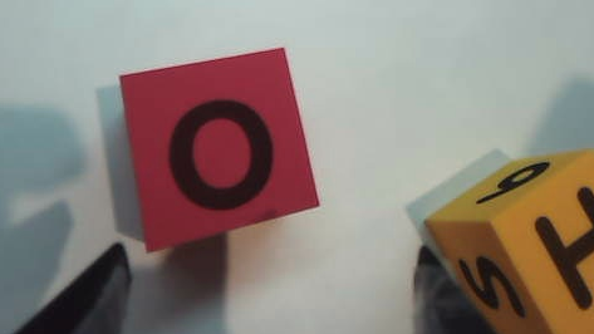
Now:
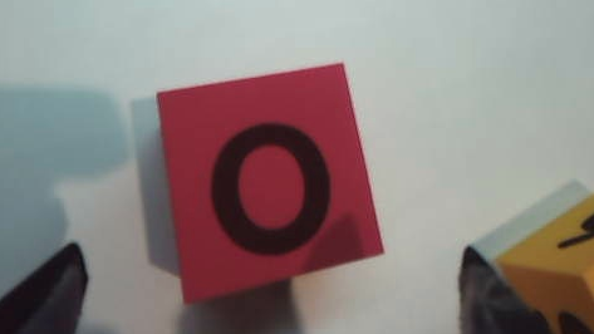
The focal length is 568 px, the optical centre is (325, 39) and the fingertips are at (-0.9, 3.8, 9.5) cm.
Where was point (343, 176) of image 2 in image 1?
[284, 142]
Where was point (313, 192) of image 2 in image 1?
[258, 157]
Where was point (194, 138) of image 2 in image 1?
[153, 114]
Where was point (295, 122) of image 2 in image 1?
[242, 98]
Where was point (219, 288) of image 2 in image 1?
[178, 238]
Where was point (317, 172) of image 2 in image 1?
[261, 140]
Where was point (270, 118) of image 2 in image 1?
[219, 96]
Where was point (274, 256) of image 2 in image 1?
[226, 211]
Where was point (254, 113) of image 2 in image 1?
[205, 92]
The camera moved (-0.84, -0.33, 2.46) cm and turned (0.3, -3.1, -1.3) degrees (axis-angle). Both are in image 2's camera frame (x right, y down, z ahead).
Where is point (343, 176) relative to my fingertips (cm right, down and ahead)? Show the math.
Match in image 1: (284, 142)
Lens distortion: small
Corrected for the turn = (284, 142) rotated by (-0.3, 3.1, 1.3) degrees = (312, 144)
Disparity in y = 144 - 176 = -32 px
Pixels from centre = 144 - 39 = 105 px
Depth = (focal length · move down - pixels from centre · move ahead) / disparity = (568 · (-0.33) - 105 · 2.46) / (-32) = (-187.44 - 258.3) / (-32) = -445.74 / (-32) = 13.9 cm
Right of the camera = (x - centre x) · depth / focal length = (343 - 325) · 13.9 / 568 = 0.4 cm
Down from the camera = (y - centre y) · depth / focal length = (176 - 39) · 13.9 / 568 = 3.4 cm
From the fingertips = (right, down, depth) - fingertips = (0.4, 3.4, 13.9) - (-0.9, 3.8, 9.5) = (1.3, -0.4, 4.4) cm
Between the fingers? no
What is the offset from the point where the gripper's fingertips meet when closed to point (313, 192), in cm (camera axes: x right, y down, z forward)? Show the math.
Match in image 1: (258, 157)
Lens distortion: small
Corrected for the turn = (258, 157) rotated by (-0.3, 3.1, 1.3) degrees = (286, 158)
Disparity in y = 158 - 192 = -34 px
Pixels from centre = 158 - 39 = 119 px
Depth = (focal length · move down - pixels from centre · move ahead) / disparity = (568 · (-0.33) - 119 · 2.46) / (-34) = (-187.44 - 292.74) / (-34) = -480.18 / (-34) = 14.1 cm
Right of the camera = (x - centre x) · depth / focal length = (313 - 325) · 14.1 / 568 = -0.3 cm
Down from the camera = (y - centre y) · depth / focal length = (192 - 39) · 14.1 / 568 = 3.8 cm
From the fingertips = (right, down, depth) - fingertips = (-0.3, 3.8, 14.1) - (-0.9, 3.8, 9.5) = (0.6, 0.0, 4.6) cm
Between the fingers? no
